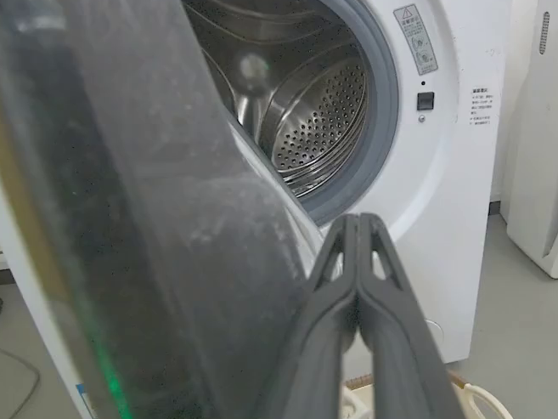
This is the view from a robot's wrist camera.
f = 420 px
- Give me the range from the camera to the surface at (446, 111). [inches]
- 19.2 in.
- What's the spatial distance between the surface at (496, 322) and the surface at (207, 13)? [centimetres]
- 79.9 cm.
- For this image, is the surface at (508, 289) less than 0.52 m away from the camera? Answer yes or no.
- No.
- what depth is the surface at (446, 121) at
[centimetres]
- 49.3 cm.
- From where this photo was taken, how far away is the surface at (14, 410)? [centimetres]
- 78.7 cm.
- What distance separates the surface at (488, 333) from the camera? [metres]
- 0.744 m.
